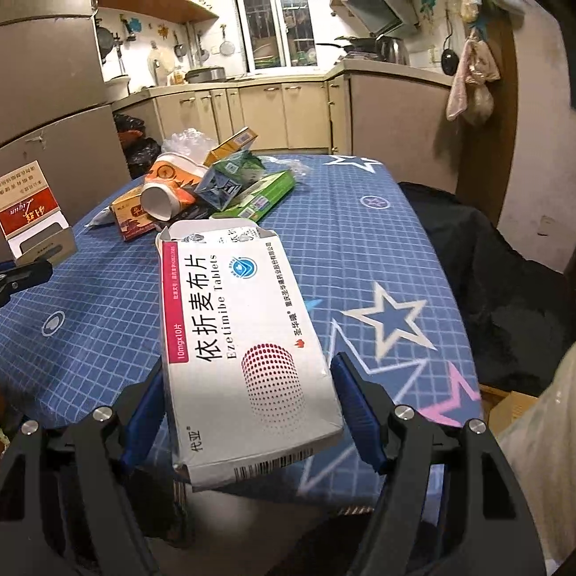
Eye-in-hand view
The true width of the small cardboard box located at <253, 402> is 6.0cm.
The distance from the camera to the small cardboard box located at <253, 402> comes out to 8.9cm.
